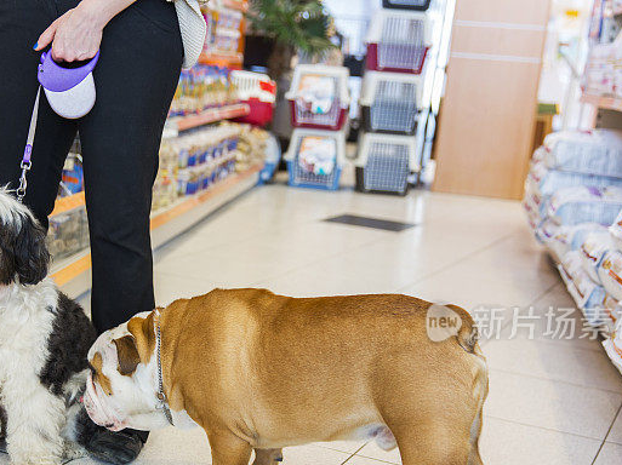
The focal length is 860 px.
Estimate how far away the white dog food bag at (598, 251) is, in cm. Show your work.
Opposite edges: (606, 229), (588, 275)
Actual size ≈ 19.2 cm
Size in pixels = sqrt((606 - 588)^2 + (275 - 229)^2) = 49 px
Distance = focal length * actual size / size in pixels = 860 * 19.2 / 49 = 337.0 cm
